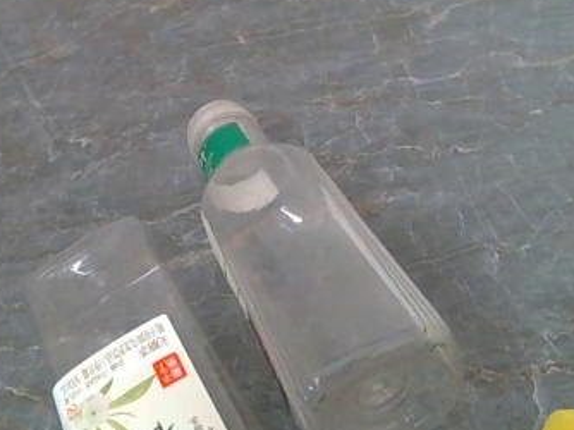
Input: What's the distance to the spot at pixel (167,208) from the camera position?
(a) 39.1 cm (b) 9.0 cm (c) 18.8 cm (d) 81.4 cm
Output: a
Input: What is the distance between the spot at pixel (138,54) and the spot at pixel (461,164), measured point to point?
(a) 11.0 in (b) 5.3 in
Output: a
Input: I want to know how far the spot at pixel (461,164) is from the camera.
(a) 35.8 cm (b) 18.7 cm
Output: a
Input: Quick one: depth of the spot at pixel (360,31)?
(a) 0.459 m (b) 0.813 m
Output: a
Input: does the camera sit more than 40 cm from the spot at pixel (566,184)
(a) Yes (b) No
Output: b
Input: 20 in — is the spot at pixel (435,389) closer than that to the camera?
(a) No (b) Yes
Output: b
